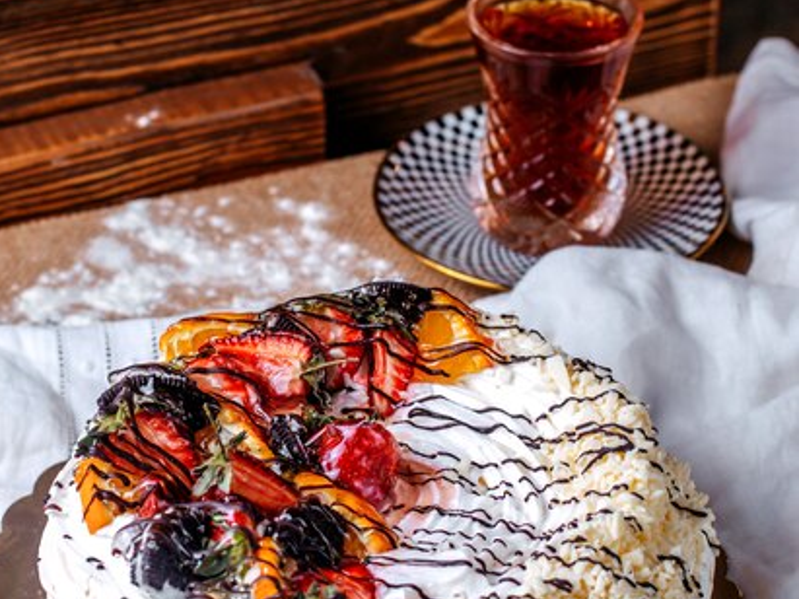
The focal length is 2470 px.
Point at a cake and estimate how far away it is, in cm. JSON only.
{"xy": [364, 568], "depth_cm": 82.7}
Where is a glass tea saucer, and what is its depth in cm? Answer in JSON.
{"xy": [483, 261], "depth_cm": 110.7}
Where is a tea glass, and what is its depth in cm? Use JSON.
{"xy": [551, 107], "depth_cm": 108.2}
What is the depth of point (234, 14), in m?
1.216
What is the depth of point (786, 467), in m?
0.968
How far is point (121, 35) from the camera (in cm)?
119.5
